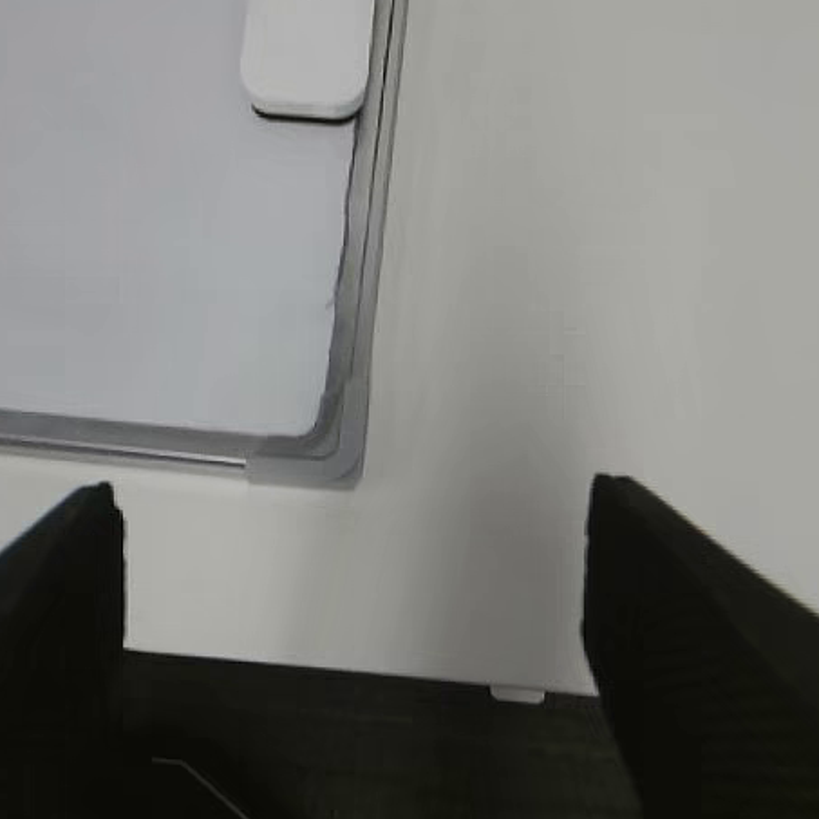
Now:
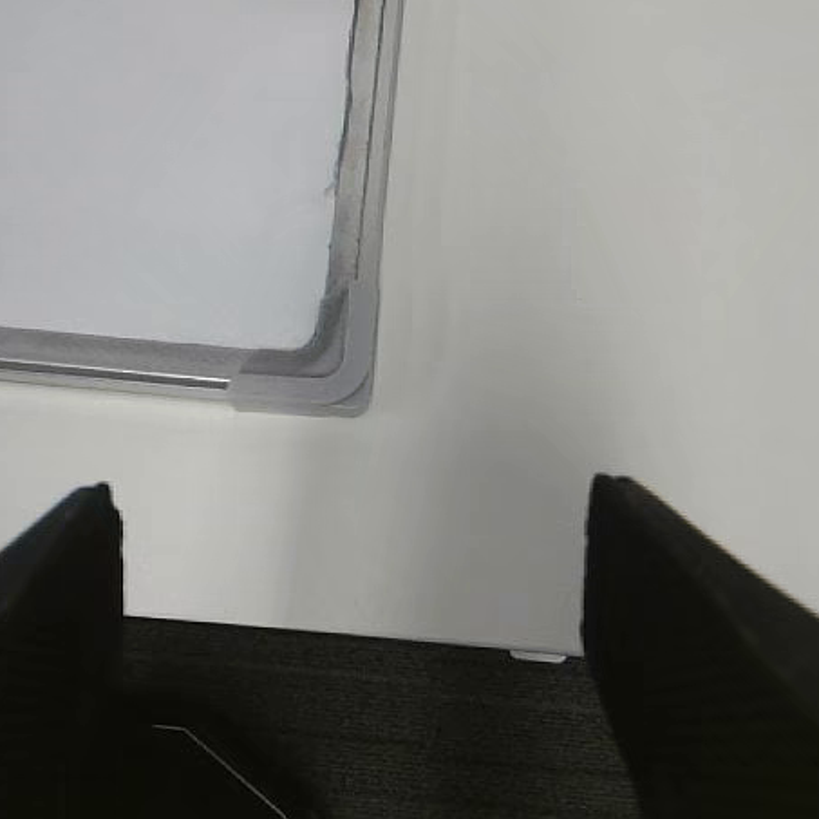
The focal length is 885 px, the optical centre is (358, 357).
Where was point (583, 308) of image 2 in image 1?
[534, 404]
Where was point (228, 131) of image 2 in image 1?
[247, 253]
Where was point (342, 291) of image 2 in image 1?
[339, 388]
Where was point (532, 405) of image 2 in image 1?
[492, 484]
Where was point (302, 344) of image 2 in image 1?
[306, 431]
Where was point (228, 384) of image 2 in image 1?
[244, 464]
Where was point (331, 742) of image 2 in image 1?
[320, 778]
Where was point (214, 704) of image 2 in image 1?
[209, 741]
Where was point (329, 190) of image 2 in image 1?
[330, 305]
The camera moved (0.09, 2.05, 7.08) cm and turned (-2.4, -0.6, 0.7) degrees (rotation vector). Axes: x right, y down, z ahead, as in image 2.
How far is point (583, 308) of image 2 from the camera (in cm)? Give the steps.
In image 1: (534, 404)
Lens distortion: small
Corrected for the turn = (534, 404) rotated by (2.4, 0.6, -0.7) degrees = (544, 365)
Shift in y = 365 − 308 = 57 px
Pixels from centre = 365 − 357 = 8 px
Depth = (focal length × move down − pixels from centre × move ahead) / shift = (885 × 2.05 − 8 × 7.08) / 57 = (1814.25 − 56.64) / 57 = 1757.61 / 57 = 30.8 cm
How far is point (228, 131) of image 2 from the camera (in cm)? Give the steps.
In image 1: (247, 253)
Lens distortion: small
Corrected for the turn = (247, 253) rotated by (2.4, 0.6, -0.7) degrees = (254, 217)
Shift in y = 217 − 131 = 86 px
Pixels from centre = 217 − 357 = -140 px
Depth = (focal length × move down − pixels from centre × move ahead) / shift = (885 × 2.05 − (-140) × 7.08) / 86 = (1814.25 − (-991.2)) / 86 = 2805.45 / 86 = 32.6 cm
